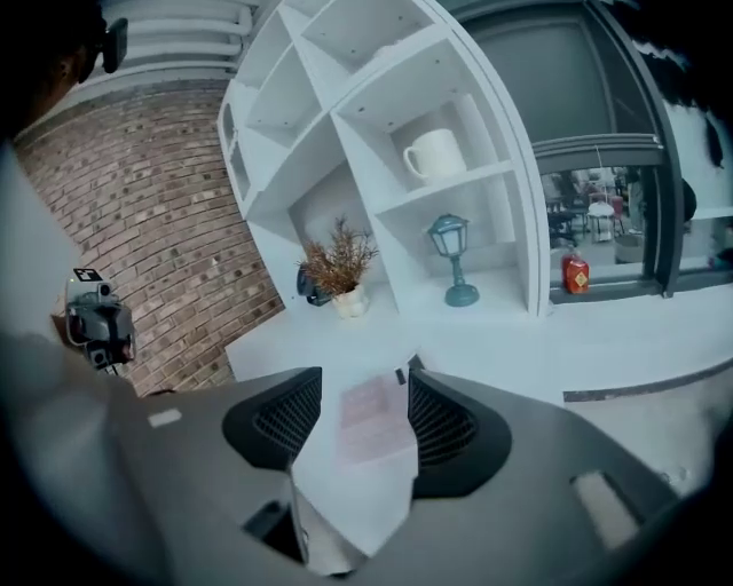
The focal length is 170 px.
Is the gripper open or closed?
The gripper is open.
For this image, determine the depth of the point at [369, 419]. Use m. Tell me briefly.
That's 0.178 metres.
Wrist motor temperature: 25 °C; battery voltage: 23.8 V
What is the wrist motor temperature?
The wrist motor temperature is 25 °C.
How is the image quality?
Slightly soft, with fisheye distortion and dark corners.
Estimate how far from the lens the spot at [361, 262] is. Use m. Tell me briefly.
I'd say 0.466 metres.
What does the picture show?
A wide-angle view past a gripper's jaws of a white shelf unit holding a mug, a small lantern and a potted plant, beside a brick wall and a window.
